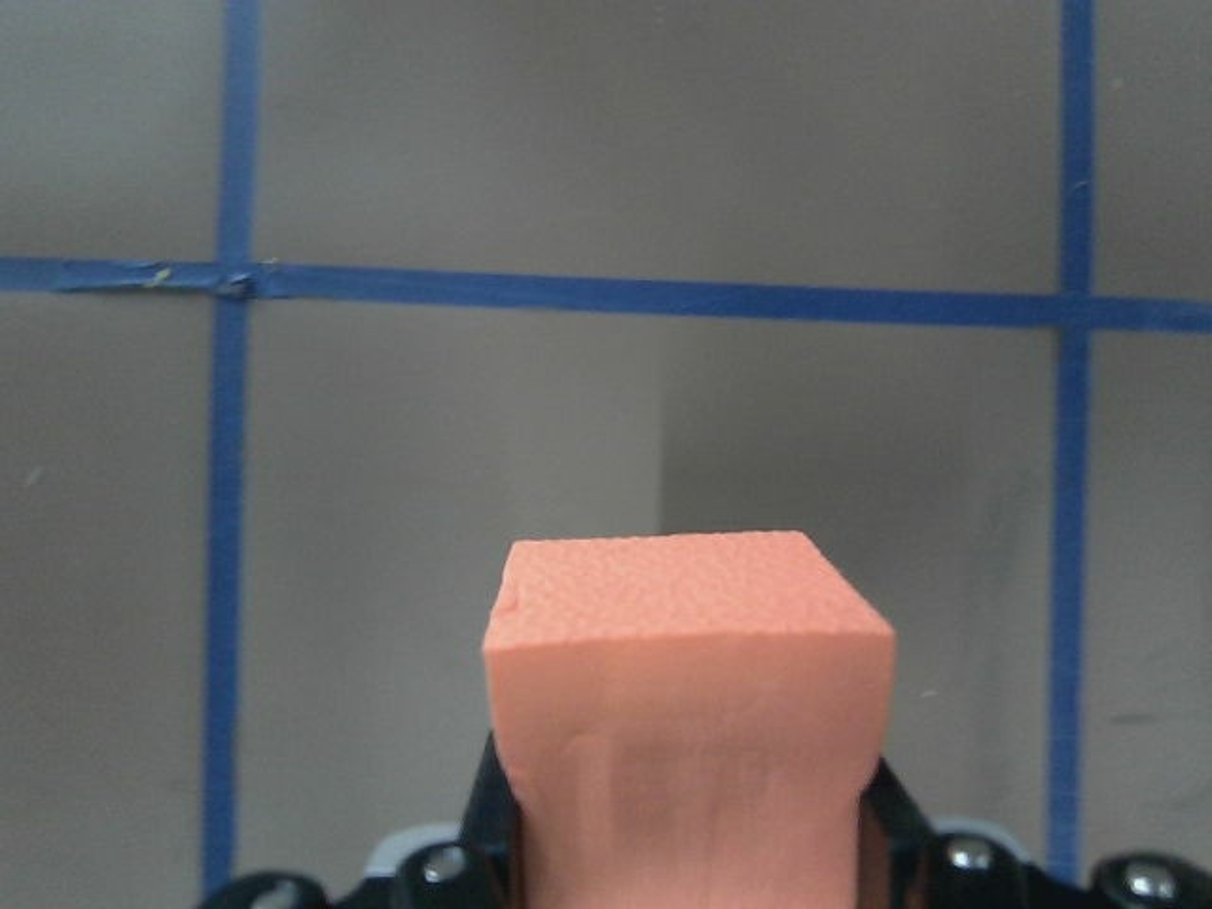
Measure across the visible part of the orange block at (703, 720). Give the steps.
Physical span ≈ 5.9 cm
Edge pixels: (493, 720), (885, 720)
Span in pixels = 885 - 493 = 392 px
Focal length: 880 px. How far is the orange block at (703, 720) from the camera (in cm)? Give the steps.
Distance = focal length · physical span / span in pixels = 880 · 5.9 / 392 = 13.2 cm
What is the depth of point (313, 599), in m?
0.253
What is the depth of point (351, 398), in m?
0.253
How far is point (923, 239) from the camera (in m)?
0.254
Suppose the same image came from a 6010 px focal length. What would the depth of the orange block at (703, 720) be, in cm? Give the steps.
Distance = focal length · physical span / span in pixels = 6010 · 5.9 / 392 = 90.5 cm
